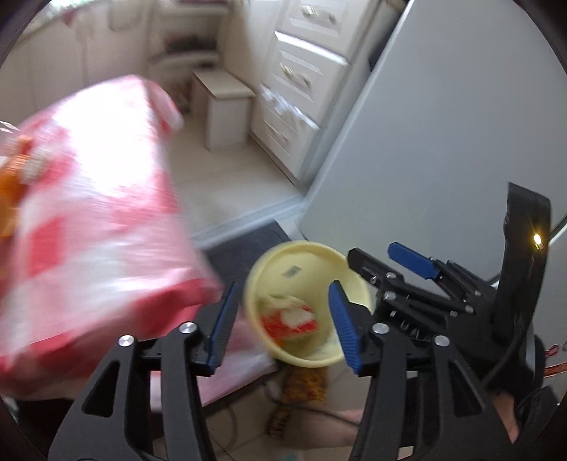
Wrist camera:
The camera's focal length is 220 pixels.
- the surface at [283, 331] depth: 18.7 in.
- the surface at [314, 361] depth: 11.2 in.
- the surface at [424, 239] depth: 12.9 in.
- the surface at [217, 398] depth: 4.2 in.
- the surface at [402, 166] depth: 12.3 in.
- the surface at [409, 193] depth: 12.7 in.
